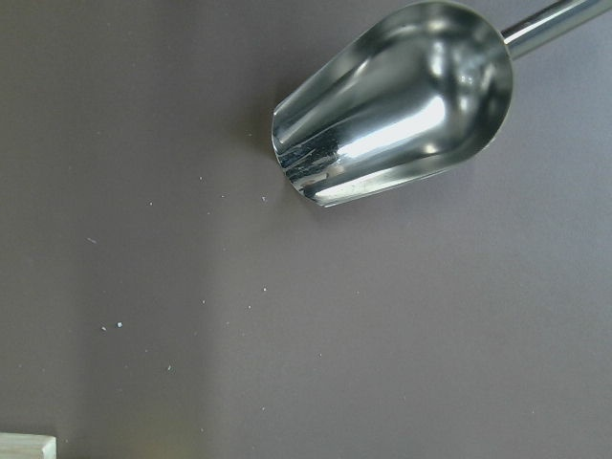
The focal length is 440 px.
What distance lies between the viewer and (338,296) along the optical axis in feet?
1.020

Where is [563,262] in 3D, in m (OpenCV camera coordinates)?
(0.184, 0.025, 0.317)

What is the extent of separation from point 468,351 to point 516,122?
0.541ft

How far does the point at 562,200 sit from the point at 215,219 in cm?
24.3

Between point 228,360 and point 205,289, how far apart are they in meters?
0.054

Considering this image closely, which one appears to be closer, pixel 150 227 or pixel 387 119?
pixel 387 119

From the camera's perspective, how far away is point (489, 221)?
311mm

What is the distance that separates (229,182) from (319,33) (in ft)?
0.374

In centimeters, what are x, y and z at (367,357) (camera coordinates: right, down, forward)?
(4.3, 9.3, 31.7)

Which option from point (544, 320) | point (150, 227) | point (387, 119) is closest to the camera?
point (387, 119)

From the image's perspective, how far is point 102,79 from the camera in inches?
11.26

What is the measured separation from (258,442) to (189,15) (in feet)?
0.974

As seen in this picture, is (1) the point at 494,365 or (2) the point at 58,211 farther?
(1) the point at 494,365

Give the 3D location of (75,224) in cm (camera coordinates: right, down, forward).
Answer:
(-15.5, -0.3, 29.6)

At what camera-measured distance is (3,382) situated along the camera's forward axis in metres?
0.306

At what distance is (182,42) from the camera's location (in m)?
0.286

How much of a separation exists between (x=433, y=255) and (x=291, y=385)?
0.137 m

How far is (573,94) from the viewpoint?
0.303 meters

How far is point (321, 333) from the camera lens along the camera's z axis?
1.028 feet

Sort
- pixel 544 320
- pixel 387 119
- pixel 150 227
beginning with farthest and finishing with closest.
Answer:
pixel 544 320
pixel 150 227
pixel 387 119

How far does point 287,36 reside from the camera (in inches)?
11.38

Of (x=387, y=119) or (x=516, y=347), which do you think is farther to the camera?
(x=516, y=347)

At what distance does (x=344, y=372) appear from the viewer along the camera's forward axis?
12.50 inches
